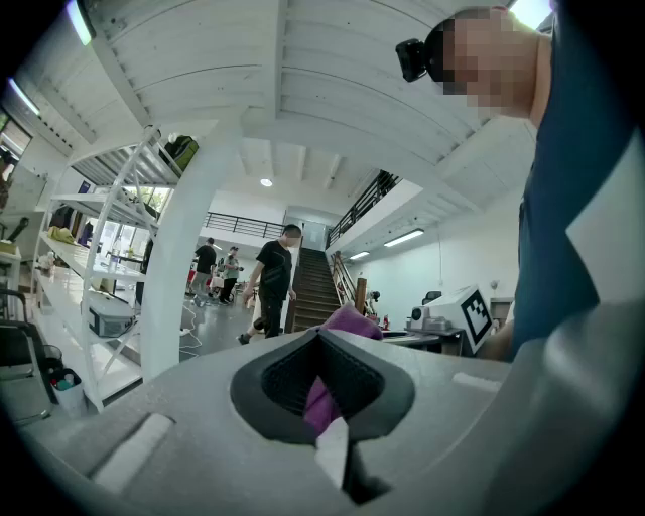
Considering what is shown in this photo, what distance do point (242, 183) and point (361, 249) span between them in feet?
21.168

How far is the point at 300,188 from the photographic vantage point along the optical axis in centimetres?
712.4

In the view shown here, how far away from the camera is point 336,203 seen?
737.8cm

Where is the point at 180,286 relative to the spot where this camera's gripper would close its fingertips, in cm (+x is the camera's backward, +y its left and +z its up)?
(-78.8, 105.9, -17.8)

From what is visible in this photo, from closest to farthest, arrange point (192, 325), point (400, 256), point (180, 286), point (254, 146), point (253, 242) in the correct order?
point (180, 286) < point (192, 325) < point (400, 256) < point (254, 146) < point (253, 242)

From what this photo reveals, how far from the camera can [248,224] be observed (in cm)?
662.1

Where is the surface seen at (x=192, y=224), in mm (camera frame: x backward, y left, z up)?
(-948, 971, 243)

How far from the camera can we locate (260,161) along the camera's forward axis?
19.139ft

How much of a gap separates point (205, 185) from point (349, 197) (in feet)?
24.548

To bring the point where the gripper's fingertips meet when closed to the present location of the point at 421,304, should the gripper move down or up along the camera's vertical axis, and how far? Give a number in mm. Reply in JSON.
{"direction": "down", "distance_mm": 996}

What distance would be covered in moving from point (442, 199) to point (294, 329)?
3.550m

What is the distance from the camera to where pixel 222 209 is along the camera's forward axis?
641.8 centimetres

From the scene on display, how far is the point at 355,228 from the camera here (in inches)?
159.31

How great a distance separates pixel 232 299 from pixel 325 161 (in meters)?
6.178

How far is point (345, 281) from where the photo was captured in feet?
13.792

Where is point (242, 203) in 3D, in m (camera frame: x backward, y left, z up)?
(-6.654, 3.765, 2.563)

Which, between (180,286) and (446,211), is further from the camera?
(446,211)

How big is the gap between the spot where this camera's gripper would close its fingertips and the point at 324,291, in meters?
4.167

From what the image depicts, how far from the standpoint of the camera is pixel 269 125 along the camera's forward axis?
1.226 meters

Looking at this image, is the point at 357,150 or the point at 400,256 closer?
the point at 357,150

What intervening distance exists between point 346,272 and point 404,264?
155.9cm

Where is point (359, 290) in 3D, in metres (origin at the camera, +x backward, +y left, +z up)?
(-3.065, -0.803, -0.721)

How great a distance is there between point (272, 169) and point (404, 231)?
6175 millimetres

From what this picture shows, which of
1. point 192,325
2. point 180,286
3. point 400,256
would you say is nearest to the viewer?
point 180,286

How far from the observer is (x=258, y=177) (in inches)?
269.17

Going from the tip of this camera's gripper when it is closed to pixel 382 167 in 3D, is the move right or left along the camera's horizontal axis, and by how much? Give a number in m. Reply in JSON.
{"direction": "right", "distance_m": 0.687}

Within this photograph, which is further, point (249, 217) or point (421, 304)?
point (249, 217)
